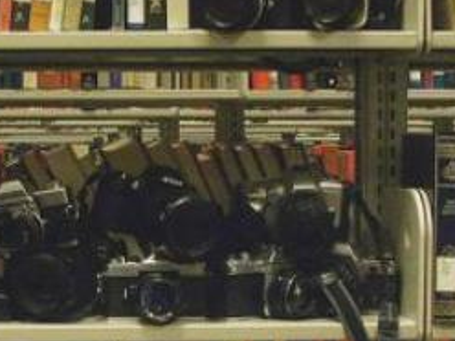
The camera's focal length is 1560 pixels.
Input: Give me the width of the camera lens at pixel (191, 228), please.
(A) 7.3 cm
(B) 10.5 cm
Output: (A)
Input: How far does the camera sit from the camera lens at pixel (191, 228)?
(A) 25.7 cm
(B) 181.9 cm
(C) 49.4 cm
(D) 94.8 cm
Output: (B)
